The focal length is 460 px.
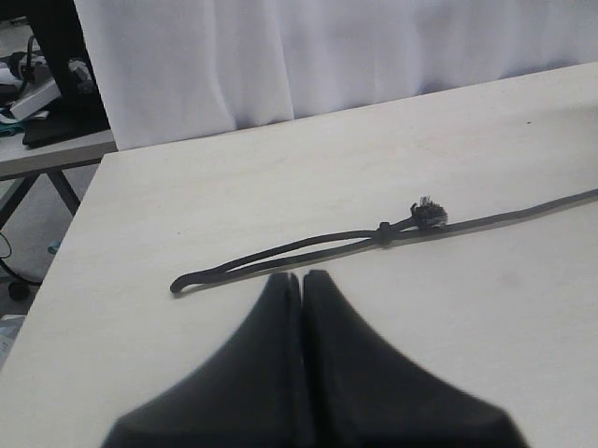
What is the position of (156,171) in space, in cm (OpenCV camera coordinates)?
(-18.7, -4.3, 61.3)

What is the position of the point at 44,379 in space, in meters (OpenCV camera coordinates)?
(-0.192, 0.134, 0.353)

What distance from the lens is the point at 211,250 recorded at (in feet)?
1.491

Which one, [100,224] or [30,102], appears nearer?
[100,224]

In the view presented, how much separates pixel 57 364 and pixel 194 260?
0.457ft

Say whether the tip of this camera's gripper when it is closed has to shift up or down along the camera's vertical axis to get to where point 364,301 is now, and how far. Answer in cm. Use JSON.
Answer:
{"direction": "down", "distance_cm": 4.8}

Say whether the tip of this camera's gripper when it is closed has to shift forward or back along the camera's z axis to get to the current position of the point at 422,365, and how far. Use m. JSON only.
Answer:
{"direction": "forward", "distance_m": 0.196}

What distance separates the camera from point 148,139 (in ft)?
2.210

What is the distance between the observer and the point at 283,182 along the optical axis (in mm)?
542

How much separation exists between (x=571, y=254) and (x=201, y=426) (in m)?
0.404

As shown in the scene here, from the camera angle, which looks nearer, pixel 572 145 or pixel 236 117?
pixel 572 145

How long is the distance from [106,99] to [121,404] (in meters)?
0.437

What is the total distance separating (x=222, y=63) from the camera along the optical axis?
0.631 metres

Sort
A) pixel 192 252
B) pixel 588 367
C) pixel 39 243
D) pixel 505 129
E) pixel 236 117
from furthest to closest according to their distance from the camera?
pixel 39 243
pixel 236 117
pixel 505 129
pixel 192 252
pixel 588 367

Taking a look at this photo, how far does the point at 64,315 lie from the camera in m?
0.409

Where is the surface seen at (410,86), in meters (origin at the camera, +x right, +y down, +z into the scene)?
(0.170, -0.175, 0.690)

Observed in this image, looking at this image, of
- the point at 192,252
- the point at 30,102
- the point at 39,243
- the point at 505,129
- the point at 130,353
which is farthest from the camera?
the point at 39,243

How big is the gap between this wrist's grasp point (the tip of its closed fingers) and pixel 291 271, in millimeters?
292

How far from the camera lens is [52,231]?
186.6 centimetres

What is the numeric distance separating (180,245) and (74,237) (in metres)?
0.132

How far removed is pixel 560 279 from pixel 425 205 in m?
0.133

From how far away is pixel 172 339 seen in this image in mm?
368

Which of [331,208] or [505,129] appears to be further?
[505,129]

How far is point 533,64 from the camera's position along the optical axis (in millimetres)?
705

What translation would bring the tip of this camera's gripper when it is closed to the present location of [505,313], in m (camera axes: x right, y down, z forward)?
(0.152, 0.049, 0.222)

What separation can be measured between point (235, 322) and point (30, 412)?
156 millimetres

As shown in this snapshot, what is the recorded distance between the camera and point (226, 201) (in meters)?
0.525
